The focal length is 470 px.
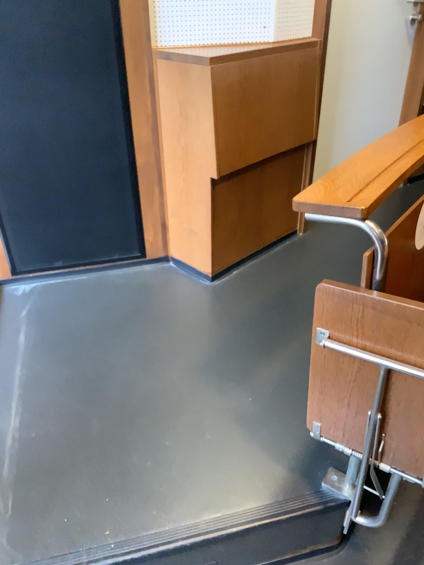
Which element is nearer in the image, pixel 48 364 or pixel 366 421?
pixel 366 421

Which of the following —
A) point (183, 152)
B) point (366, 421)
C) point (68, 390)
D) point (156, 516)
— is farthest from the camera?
point (183, 152)

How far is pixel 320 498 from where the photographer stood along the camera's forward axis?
1204 mm

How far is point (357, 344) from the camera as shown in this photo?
932 millimetres

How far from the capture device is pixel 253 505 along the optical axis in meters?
1.17

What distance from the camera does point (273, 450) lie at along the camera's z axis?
131 centimetres

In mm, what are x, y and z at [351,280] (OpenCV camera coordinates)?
(605, 17, 2043)

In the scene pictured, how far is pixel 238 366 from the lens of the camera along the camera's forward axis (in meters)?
1.61

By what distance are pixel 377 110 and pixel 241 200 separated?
117cm

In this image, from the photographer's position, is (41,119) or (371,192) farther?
(41,119)

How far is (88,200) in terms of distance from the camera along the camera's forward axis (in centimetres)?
196

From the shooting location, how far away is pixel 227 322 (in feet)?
5.97

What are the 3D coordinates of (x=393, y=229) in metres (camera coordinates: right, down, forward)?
(0.40, -0.10, 1.03)

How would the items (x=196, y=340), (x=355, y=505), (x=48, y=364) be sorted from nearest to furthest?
(x=355, y=505) < (x=48, y=364) < (x=196, y=340)

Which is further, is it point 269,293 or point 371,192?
point 269,293

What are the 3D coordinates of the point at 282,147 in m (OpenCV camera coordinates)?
(0.31, -0.55, 2.03)

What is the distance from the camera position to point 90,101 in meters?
1.76

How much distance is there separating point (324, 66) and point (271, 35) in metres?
0.46

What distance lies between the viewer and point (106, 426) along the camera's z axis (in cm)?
139

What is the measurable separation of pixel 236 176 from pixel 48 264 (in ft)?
2.93

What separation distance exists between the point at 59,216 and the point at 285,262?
1.02m

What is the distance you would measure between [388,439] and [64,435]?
89cm

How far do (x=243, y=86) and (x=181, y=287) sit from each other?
2.75ft
